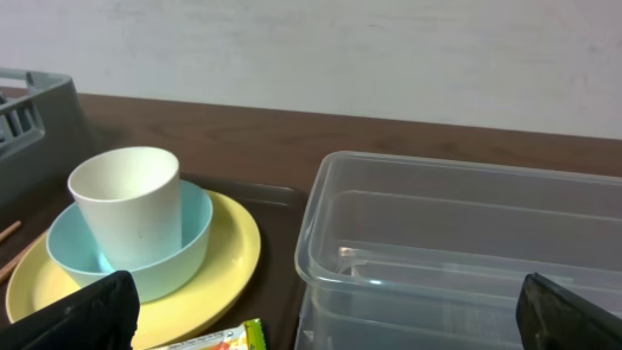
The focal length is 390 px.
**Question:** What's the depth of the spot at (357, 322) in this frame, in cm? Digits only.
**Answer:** 20.4

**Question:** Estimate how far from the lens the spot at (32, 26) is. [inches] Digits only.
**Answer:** 24.8

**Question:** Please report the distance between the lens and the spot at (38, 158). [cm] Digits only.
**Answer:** 41.3

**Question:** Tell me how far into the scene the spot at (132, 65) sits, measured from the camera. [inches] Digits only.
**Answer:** 25.0

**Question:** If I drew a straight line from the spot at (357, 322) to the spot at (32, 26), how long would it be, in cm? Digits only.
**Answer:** 71.7

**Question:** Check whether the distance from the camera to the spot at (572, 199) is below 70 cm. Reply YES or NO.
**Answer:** YES

